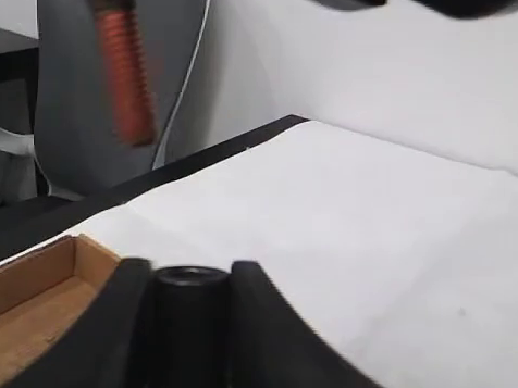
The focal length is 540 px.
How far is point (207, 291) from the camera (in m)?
0.10
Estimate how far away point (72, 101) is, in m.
1.09
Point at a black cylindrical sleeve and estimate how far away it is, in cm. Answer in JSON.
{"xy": [187, 353], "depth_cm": 10.1}
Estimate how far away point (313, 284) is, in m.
0.48
